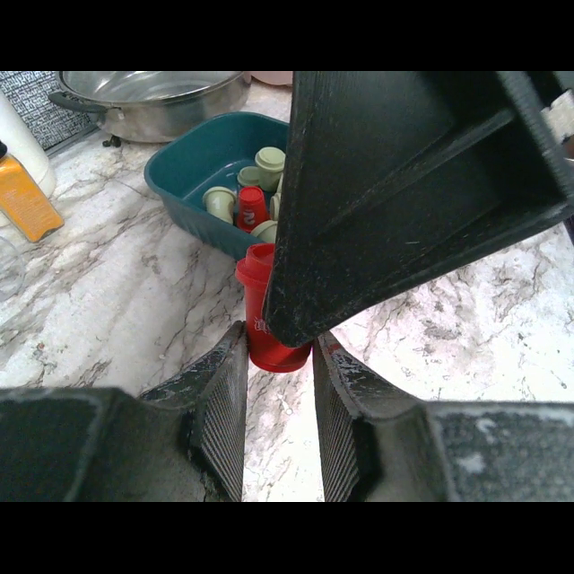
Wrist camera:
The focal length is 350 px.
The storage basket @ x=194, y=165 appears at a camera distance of 41.0 cm.
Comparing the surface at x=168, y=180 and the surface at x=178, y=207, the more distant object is the surface at x=168, y=180.
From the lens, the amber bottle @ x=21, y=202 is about 35.3 cm away.
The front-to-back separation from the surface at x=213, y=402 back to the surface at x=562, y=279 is 26.2 cm.
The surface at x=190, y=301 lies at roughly 33.4 cm from the camera.
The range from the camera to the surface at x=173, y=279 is 35.0 cm.
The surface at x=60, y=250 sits 38.0 cm from the camera.
